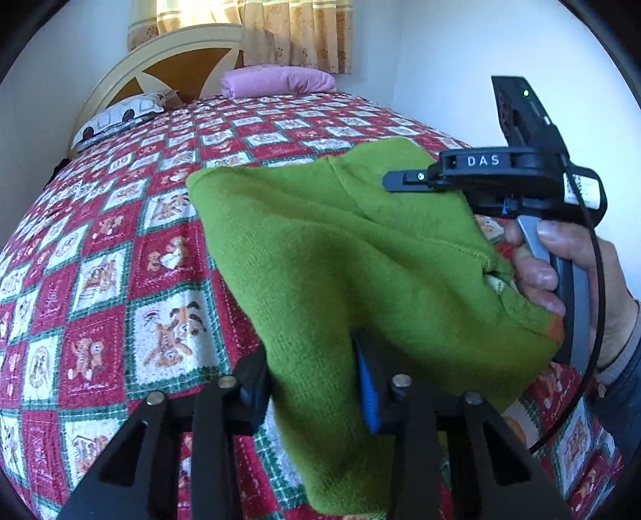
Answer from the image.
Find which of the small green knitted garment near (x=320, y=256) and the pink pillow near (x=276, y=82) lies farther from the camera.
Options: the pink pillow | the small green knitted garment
the pink pillow

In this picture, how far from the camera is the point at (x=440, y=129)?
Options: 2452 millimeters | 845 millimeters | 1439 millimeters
1439 millimeters

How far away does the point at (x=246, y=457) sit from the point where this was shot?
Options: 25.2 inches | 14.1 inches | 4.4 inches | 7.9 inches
4.4 inches

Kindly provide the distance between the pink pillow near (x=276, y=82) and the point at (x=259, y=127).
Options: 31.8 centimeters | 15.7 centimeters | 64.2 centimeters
64.2 centimeters

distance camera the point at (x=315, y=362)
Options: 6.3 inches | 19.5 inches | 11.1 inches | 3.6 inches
3.6 inches

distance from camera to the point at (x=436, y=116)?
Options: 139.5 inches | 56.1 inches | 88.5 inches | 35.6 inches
56.1 inches

